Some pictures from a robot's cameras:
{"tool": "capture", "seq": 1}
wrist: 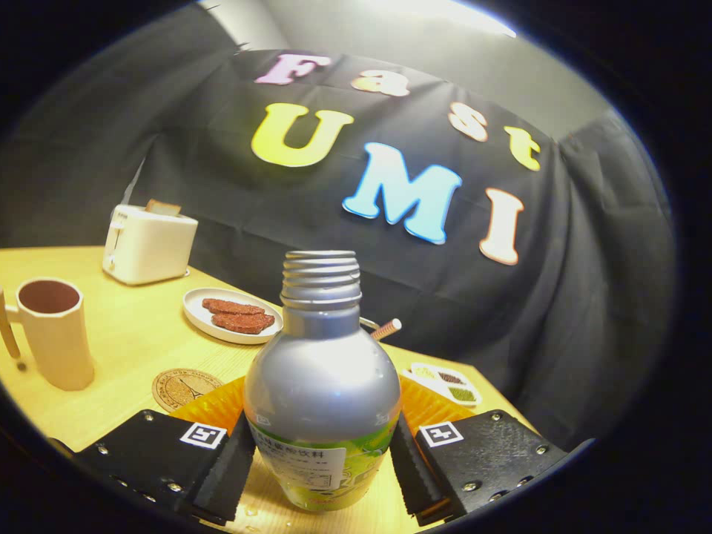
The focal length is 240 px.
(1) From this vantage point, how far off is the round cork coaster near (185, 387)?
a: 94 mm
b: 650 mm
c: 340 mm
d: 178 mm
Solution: d
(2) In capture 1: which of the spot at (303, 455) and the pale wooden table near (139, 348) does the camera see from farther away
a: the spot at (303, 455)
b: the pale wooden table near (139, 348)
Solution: b
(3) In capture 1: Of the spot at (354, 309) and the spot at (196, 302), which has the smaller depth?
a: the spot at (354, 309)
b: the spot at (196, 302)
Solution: a
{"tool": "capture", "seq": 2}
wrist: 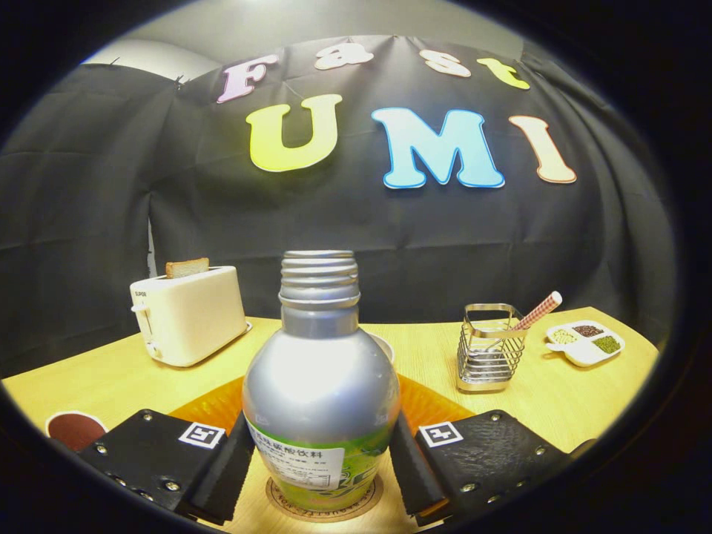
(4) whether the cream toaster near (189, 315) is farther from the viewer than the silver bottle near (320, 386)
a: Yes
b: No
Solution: a
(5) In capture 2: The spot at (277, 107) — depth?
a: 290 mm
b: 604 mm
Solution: b
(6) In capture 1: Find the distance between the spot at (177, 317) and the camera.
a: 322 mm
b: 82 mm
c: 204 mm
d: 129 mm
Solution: a
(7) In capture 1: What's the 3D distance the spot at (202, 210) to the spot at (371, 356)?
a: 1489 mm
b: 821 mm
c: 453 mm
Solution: b
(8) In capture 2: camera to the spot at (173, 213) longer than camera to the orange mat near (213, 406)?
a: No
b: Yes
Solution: b
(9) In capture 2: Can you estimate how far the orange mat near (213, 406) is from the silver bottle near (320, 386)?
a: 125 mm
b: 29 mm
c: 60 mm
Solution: c
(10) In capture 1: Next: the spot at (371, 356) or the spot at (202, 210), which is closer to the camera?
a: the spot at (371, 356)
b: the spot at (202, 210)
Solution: a
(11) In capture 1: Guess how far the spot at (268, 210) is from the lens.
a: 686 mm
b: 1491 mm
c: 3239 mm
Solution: a
